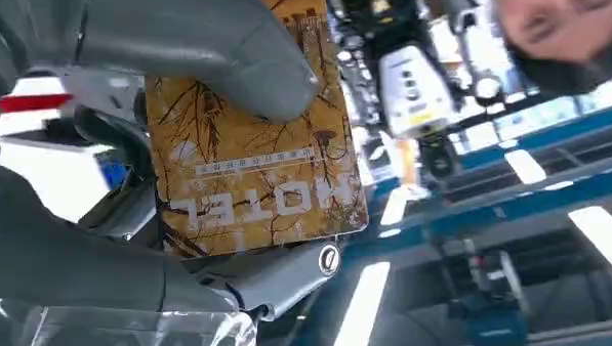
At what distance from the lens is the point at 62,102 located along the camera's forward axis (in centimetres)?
125.5

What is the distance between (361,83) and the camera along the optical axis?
1.989 metres

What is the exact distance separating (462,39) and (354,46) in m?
0.463

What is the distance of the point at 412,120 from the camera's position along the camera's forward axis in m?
1.896

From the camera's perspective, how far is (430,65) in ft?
6.049

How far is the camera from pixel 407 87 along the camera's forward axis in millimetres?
1871

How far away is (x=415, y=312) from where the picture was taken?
10.774 feet

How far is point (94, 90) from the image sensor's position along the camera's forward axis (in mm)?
1242

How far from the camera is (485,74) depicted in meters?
1.833

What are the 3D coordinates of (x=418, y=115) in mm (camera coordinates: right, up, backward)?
(480, 247, -1884)

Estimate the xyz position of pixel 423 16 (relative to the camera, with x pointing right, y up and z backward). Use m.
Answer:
(0.514, 0.682, -1.911)

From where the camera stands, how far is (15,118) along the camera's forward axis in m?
1.164

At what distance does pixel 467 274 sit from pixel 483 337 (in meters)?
0.294

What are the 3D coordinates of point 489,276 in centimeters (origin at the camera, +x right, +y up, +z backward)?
(82.9, -47.0, -201.5)
